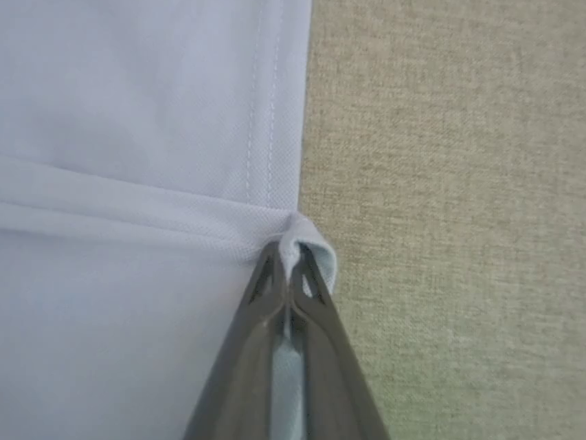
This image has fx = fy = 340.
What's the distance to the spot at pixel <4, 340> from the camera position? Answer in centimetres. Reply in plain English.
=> The camera's distance to the spot at pixel <4, 340> comes out to 9.4 centimetres.
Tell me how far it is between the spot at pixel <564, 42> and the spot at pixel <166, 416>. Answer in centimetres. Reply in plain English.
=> The Euclidean distance from the spot at pixel <564, 42> to the spot at pixel <166, 416> measures 17.2 centimetres.
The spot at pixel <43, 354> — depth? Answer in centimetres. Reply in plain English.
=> The camera's distance to the spot at pixel <43, 354> comes out to 9.4 centimetres.
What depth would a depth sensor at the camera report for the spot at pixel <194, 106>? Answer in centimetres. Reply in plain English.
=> The camera's distance to the spot at pixel <194, 106> comes out to 10.4 centimetres.
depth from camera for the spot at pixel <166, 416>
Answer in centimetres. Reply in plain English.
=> Measured from the camera, the spot at pixel <166, 416> is 9.6 centimetres away.
